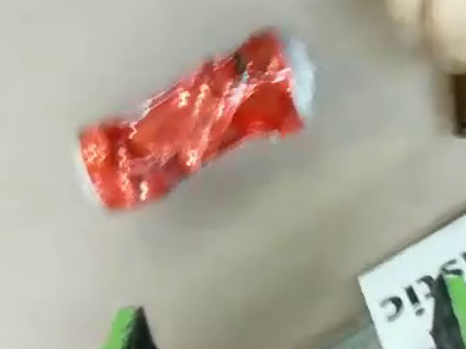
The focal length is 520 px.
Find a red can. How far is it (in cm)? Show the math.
Location: (195, 122)
Endpoints: (84, 175), (311, 65)
Span in the image = sqrt((311 - 84)^2 + (175 - 65)^2) = 252 px
True span: about 13.0 cm
Distance from the camera = focal length * true span / span in the image = 520 * 13.0 / 252 = 26.8 cm
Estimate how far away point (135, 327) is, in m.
0.127
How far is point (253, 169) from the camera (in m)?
0.299
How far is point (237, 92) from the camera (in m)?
0.252
